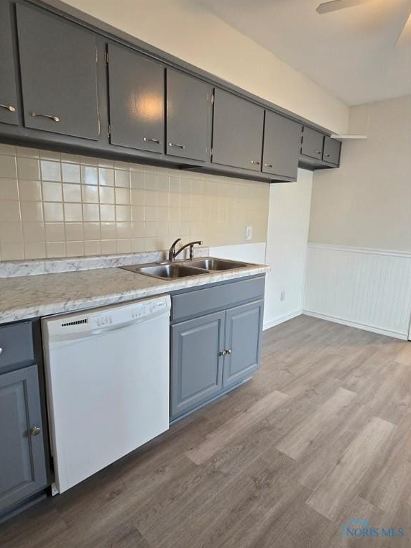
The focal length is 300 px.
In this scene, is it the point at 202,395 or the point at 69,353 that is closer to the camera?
the point at 69,353

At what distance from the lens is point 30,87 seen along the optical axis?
4.36ft

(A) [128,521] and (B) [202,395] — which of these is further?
(B) [202,395]

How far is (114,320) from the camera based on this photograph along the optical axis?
137 centimetres

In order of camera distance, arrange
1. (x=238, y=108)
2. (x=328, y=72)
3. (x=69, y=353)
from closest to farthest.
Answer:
(x=69, y=353) < (x=238, y=108) < (x=328, y=72)

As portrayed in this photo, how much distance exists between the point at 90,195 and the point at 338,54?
7.22ft

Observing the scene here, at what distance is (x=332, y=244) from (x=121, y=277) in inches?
116

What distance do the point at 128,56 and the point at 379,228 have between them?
3061 mm

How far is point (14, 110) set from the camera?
130 cm

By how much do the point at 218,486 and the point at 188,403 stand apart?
494 millimetres

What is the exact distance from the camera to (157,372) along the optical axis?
64.2 inches

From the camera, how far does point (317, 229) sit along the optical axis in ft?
12.8

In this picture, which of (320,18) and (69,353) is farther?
(320,18)

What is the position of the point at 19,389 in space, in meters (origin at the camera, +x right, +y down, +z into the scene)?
(-0.73, 0.46, 1.19)

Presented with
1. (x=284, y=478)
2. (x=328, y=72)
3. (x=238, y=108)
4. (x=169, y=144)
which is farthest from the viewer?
(x=328, y=72)

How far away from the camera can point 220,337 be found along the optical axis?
202 centimetres

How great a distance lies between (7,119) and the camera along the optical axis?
1294 mm

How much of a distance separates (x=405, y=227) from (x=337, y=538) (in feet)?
9.84

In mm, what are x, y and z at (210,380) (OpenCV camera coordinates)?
(31, 715, 2019)

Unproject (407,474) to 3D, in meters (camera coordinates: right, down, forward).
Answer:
(1.07, 1.07, 1.61)

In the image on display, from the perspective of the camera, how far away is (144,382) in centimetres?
158

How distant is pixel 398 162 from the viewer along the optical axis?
3.23m

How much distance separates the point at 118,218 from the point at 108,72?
814mm
